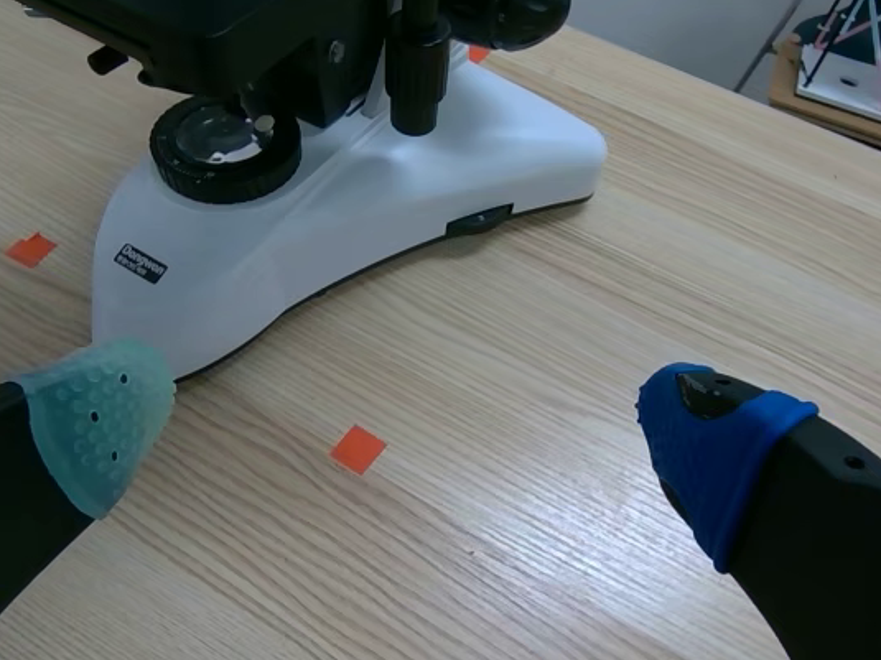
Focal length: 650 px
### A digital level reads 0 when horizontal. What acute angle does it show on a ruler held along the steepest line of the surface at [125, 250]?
Approx. 24 deg

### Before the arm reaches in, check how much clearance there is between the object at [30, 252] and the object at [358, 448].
Approx. 19.2 centimetres

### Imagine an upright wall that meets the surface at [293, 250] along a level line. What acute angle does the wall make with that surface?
Approx. 8 deg

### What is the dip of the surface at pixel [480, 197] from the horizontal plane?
Approx. 86 deg

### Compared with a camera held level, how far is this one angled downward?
Approx. 55 deg

